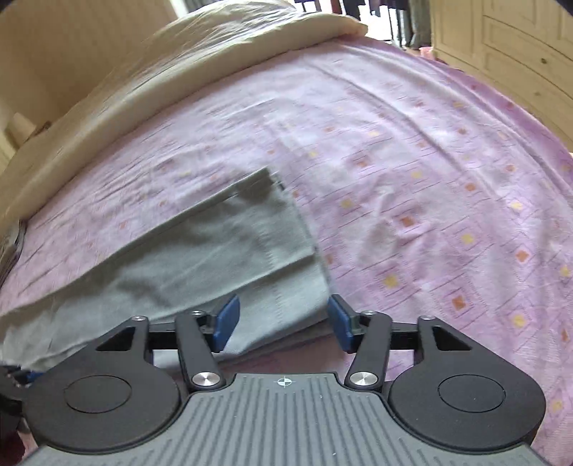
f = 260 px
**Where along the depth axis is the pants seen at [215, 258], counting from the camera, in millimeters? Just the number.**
255

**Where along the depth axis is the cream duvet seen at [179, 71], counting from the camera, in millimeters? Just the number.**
549

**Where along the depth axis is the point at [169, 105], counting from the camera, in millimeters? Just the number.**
573

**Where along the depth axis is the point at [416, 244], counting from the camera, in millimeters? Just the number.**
208

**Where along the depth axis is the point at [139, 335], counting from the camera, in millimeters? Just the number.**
73

